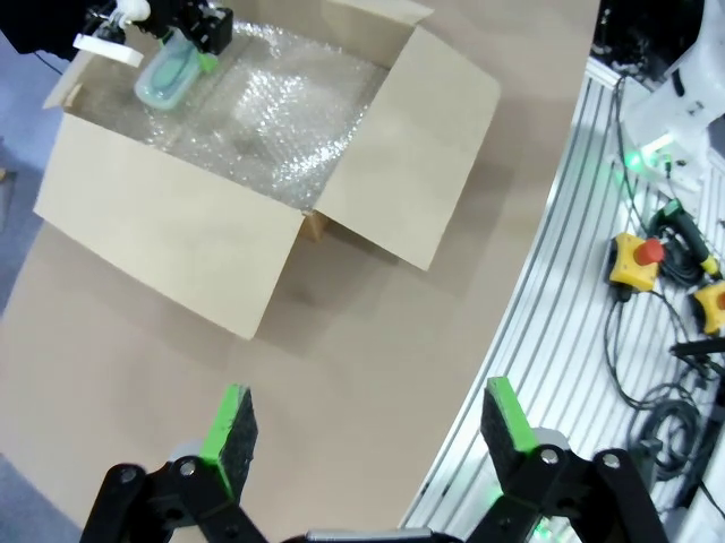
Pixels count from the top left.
Quick sanity check: the bench seen at (340, 338) more than 35 centimetres out from the camera? Answer: yes
Quick sanity check: the spot at (356, 223) more than 52 centimetres out from the camera? Answer: no
Quick sanity check: the spot at (317, 117) more than 100 centimetres out from the camera? Answer: no
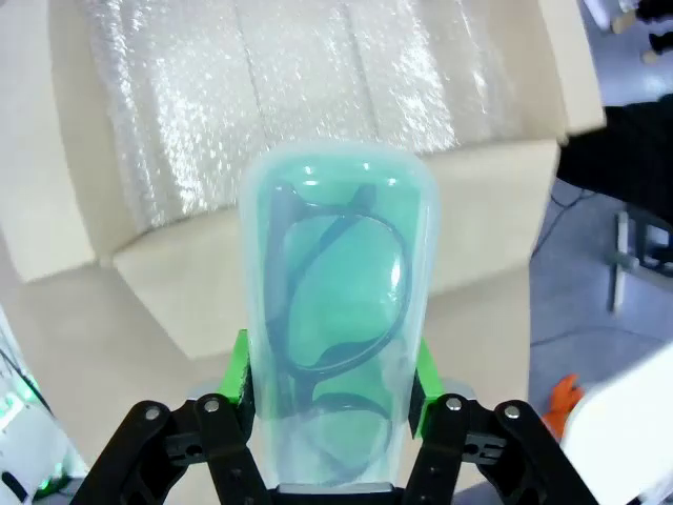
Quick sanity check: the spot at (327, 364) more than 20 centimetres out from the camera? Answer: no
Quick sanity check: the translucent mint case seen at (335, 316) more than 30 centimetres out from the camera? Answer: no
Quick sanity check: the spot at (172, 211) more than 16 centimetres out from the camera? Answer: yes
